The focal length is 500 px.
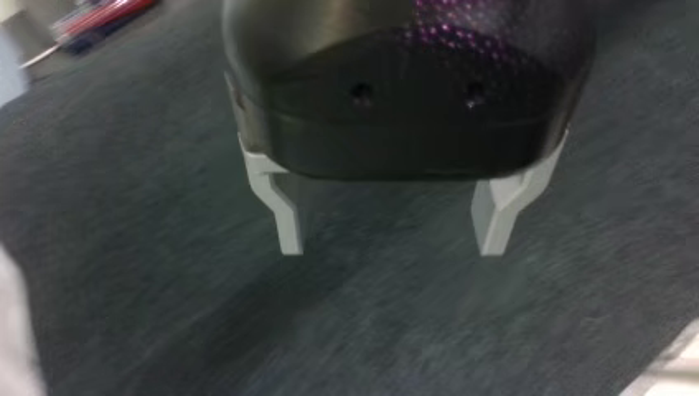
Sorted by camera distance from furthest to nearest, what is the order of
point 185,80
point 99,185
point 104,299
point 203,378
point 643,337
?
point 185,80, point 99,185, point 104,299, point 203,378, point 643,337

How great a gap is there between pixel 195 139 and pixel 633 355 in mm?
597

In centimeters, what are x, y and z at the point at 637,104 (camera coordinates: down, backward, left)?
(-11.9, -54.9, -30.8)

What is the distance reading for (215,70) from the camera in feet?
2.504

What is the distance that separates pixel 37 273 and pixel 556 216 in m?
0.642

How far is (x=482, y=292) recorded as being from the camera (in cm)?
47.5

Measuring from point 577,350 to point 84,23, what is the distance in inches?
47.74

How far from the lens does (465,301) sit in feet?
1.557

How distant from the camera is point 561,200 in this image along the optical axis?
1.655ft

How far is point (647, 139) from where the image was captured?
0.524m

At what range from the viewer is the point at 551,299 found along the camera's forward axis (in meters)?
0.460

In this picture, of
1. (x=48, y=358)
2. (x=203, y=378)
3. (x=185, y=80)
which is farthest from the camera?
(x=185, y=80)

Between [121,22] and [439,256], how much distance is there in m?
1.056

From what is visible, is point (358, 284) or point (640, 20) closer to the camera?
point (358, 284)

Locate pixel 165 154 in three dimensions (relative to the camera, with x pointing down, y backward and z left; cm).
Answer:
(-8.5, -71.6, 27.0)

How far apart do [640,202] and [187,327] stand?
47.3 centimetres

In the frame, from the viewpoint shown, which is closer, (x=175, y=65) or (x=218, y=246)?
(x=218, y=246)

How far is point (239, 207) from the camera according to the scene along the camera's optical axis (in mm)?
636

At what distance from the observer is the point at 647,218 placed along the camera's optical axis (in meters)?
0.480

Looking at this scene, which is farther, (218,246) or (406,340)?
(218,246)

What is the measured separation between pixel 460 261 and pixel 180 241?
353 mm

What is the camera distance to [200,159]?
0.708 metres

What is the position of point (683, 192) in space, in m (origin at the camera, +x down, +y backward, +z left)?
(-0.021, -0.486, -0.317)
